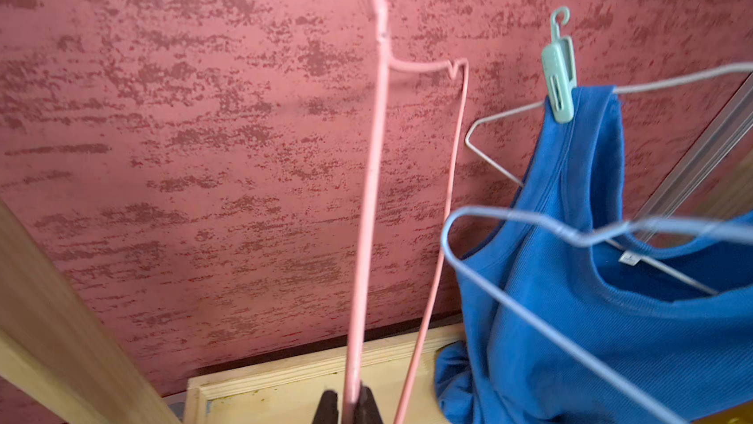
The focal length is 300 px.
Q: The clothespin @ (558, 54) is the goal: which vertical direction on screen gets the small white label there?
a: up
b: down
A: a: up
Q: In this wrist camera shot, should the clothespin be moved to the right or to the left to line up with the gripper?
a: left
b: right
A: a: left
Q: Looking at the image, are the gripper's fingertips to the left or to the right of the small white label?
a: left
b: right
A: a: left
